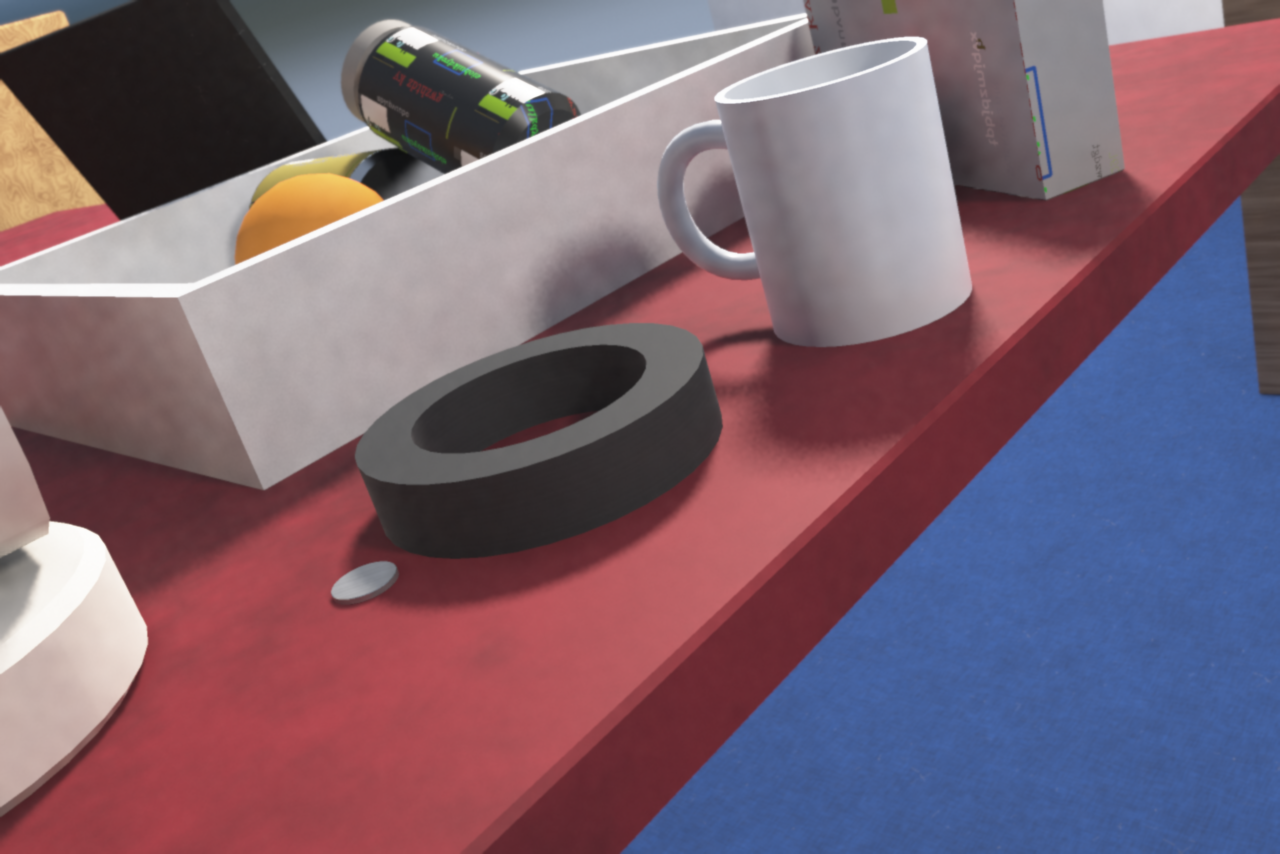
**Let me know how far beyond the mug seen at (834, 194) the spot at (953, 172) sits along the viewing direction. In cm, please. Format: JSON**
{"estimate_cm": 16}

**The coin seen at (364, 583) vs the jar seen at (443, 96), which is nearer the lens? Format: JSON**
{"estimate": "coin"}

**What's the camera's distance to the spot at (24, 789)? In cm, please. Format: JSON**
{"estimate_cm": 28}

**So which is further, the spot at (450, 151) or the spot at (569, 88)? Format: JSON**
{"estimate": "spot at (569, 88)"}

**Length of the straight line joining the mug seen at (834, 194) and the coin seen at (364, 583)? In cm, please. Format: JSON**
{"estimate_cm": 19}

**Depth to the spot at (280, 727), please. In cm, please. Format: JSON**
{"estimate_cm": 28}

**I'd like the distance from the camera to the spot at (887, 233). In cm, please. Format: JSON**
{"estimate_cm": 39}

**From the camera, how far is the spot at (686, 175)? In cm, please. Format: JSON**
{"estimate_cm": 57}

